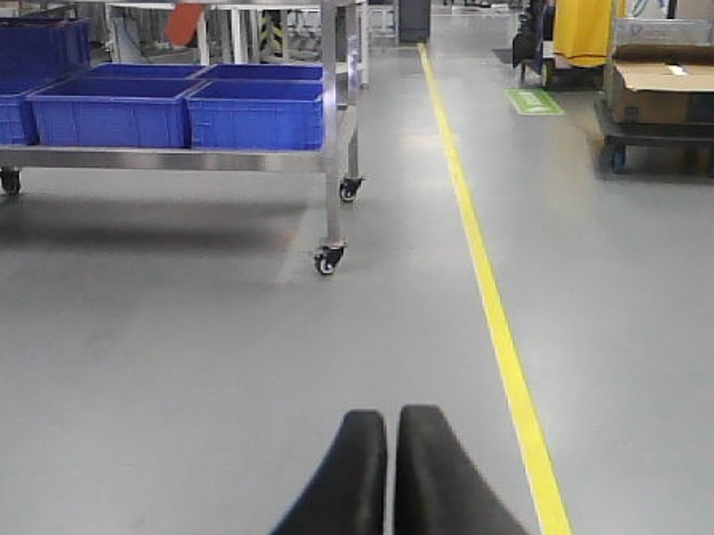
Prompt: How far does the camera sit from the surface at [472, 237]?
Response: 9.3 ft

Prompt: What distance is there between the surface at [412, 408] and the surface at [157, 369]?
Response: 6.4 ft

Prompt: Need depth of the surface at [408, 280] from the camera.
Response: 8.2 ft

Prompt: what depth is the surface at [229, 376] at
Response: 6.5 ft

